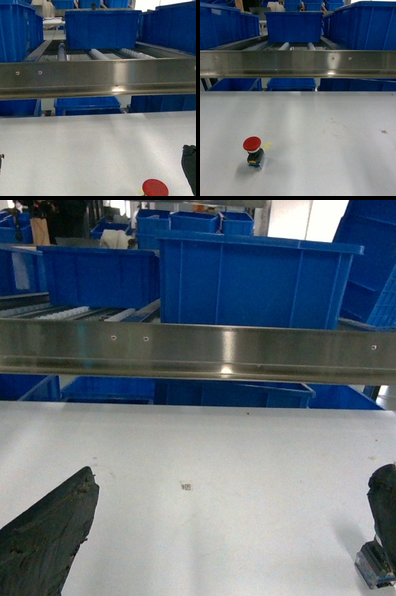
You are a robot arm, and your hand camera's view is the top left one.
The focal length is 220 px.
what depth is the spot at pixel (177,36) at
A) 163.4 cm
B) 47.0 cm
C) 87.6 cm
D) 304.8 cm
C
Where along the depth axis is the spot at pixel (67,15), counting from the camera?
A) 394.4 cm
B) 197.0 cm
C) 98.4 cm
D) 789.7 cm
C
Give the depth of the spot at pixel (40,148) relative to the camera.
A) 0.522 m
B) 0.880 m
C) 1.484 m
A
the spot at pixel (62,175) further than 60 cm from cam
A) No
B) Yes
A
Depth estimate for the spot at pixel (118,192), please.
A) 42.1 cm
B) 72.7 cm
A
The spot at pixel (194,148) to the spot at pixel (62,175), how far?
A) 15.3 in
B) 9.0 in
A
